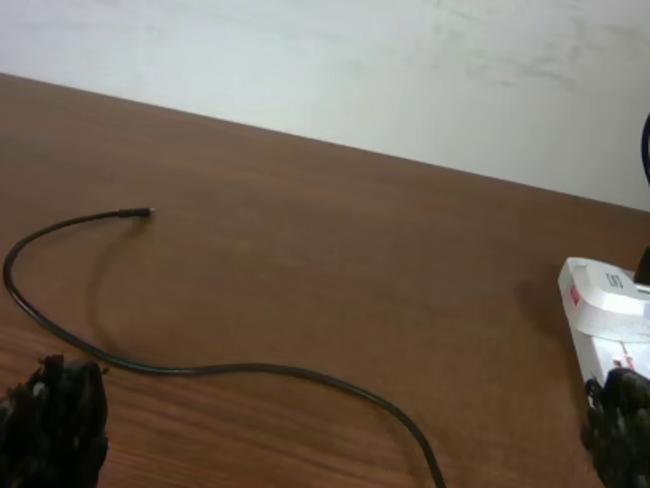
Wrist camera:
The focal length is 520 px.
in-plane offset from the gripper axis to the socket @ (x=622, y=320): right: 174 mm, down: 141 mm
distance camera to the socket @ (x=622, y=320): 338 mm
